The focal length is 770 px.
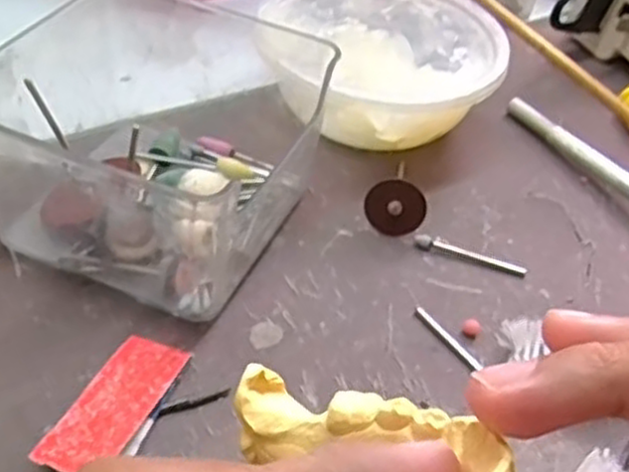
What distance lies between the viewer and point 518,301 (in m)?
0.272

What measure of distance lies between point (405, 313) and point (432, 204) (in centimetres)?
6.3

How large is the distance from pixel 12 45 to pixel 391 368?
16.0 centimetres

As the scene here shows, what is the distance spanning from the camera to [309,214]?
29.4 cm

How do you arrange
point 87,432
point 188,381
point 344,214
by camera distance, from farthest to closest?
1. point 344,214
2. point 188,381
3. point 87,432

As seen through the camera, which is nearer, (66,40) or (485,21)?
(66,40)

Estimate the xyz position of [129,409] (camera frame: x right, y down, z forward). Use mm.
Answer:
(-52, 49, 218)

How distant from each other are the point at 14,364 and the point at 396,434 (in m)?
0.134

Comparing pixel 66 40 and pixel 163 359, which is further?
pixel 66 40

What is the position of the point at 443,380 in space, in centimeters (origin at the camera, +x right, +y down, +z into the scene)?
(4.1, 4.6, 24.4)

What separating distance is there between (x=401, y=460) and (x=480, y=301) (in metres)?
0.143

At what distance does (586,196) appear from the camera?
319 mm

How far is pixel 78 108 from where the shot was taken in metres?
0.288

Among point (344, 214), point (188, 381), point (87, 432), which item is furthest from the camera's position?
point (344, 214)

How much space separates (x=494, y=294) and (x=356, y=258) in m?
0.051

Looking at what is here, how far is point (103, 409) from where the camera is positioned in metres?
0.216

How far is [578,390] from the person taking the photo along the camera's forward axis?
131 millimetres

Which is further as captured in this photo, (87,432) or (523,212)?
(523,212)

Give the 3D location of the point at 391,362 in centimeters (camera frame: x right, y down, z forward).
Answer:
(2.5, 4.1, 24.7)

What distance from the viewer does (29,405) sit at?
8.87 inches

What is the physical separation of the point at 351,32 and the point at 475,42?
5.3 cm

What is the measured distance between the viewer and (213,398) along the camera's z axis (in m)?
0.231

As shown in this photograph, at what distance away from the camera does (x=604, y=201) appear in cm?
31.9
